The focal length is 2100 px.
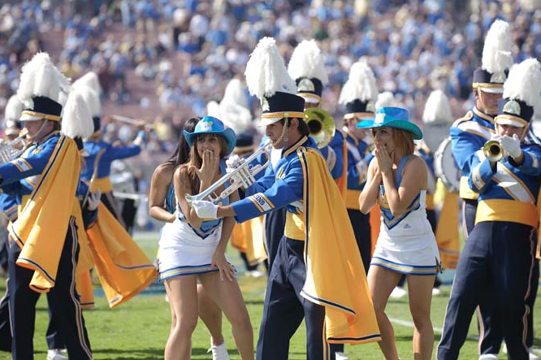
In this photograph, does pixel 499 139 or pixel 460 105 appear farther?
pixel 460 105

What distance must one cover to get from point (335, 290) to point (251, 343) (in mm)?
2031

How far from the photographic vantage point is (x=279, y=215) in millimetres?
14821

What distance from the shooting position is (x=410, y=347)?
16357 mm

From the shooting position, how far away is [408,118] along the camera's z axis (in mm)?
12596

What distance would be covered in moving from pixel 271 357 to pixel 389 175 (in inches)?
74.9

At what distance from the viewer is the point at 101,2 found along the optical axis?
57766 millimetres

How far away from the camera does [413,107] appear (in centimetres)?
5063

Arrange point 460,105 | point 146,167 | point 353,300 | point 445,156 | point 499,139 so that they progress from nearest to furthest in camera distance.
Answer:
point 353,300, point 499,139, point 445,156, point 146,167, point 460,105

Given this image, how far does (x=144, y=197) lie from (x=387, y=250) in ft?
36.2

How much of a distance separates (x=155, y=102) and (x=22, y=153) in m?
36.4

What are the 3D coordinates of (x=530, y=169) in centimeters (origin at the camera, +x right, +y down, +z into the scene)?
(173, -7, 1400)

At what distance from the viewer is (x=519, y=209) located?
46.6ft

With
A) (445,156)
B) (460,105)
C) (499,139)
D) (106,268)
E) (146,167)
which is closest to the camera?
(499,139)

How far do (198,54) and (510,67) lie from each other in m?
38.6

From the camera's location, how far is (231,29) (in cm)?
5656

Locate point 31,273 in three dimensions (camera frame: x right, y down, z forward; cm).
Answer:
(-164, 64, 1443)

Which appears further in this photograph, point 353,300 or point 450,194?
point 450,194

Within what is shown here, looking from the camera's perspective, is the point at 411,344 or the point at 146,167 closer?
the point at 411,344

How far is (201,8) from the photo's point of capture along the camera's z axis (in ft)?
188

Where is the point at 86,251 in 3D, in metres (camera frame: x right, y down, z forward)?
(-1.35, 0.52, 15.40)

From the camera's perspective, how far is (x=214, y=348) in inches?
544

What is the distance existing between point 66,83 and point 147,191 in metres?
25.9
